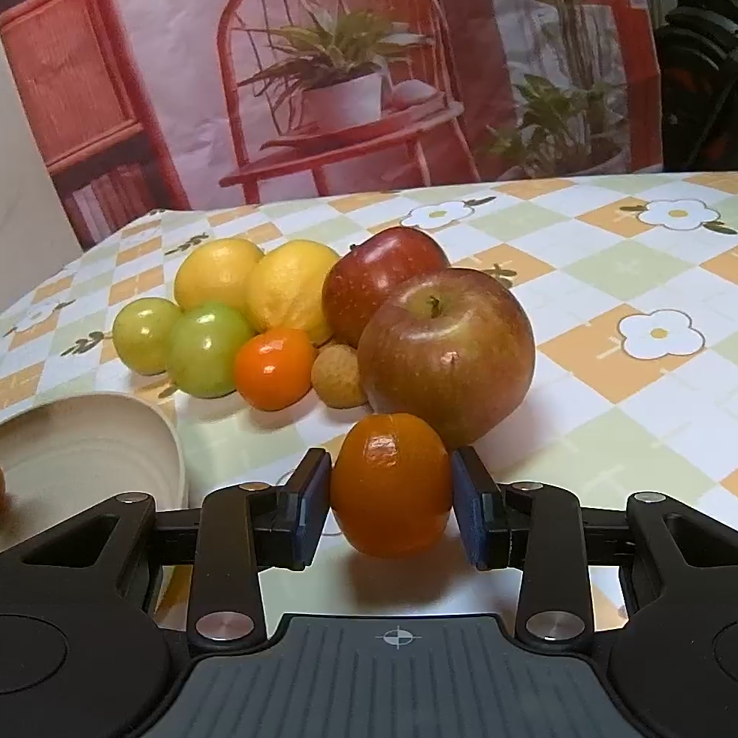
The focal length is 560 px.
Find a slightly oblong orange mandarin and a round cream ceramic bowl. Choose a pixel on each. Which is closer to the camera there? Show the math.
Slightly oblong orange mandarin: pixel (391, 485), depth ≈ 13.3 cm
Round cream ceramic bowl: pixel (65, 444), depth ≈ 25.5 cm
Compare the depths: 13.3 < 25.5
Answer: slightly oblong orange mandarin
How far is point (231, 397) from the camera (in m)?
0.28
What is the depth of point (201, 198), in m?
0.90
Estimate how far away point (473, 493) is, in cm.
11.0
